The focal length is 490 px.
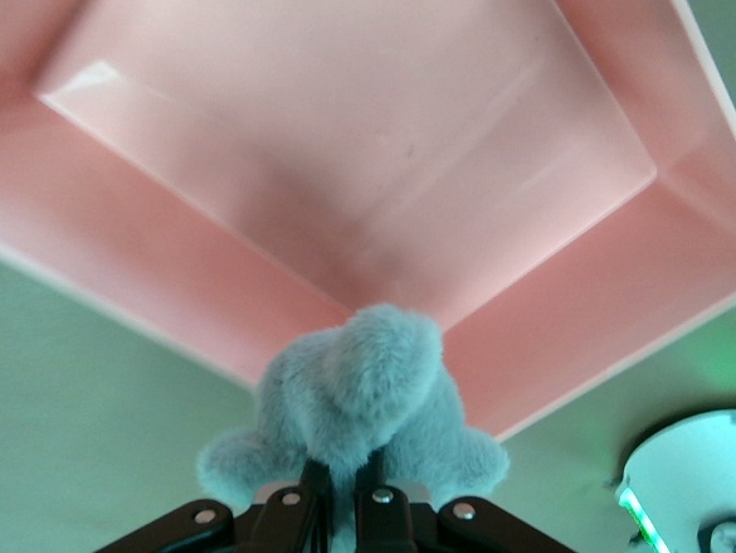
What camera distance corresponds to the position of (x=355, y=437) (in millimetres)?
149

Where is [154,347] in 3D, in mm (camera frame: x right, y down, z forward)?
(-161, 53, 368)

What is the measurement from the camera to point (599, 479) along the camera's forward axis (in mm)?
555

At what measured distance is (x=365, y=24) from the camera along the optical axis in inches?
9.74

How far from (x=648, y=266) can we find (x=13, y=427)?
49.9 centimetres

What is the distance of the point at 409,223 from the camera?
0.32 meters

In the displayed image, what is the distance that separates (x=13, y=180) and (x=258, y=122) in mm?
119

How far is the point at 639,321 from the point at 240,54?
0.868 feet

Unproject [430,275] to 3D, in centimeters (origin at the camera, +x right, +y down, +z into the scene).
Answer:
(4.5, -0.1, 35.1)

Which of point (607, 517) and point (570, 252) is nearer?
point (570, 252)

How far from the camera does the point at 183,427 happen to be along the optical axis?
430 millimetres

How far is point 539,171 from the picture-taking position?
0.31 meters

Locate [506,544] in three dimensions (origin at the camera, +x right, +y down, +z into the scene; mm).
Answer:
(28, 54, 96)

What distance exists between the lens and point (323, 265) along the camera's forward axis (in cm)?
33.5

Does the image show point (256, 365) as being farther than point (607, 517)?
No

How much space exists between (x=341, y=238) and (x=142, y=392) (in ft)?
0.71

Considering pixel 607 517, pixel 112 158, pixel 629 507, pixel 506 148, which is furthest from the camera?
pixel 607 517

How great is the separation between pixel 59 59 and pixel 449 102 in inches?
7.88

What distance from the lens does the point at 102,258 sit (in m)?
0.23

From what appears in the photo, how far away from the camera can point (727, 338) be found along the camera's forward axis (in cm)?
42.2

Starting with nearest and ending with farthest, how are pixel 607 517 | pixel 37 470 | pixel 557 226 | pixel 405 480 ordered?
pixel 405 480 → pixel 557 226 → pixel 37 470 → pixel 607 517

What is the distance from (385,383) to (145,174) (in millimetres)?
204
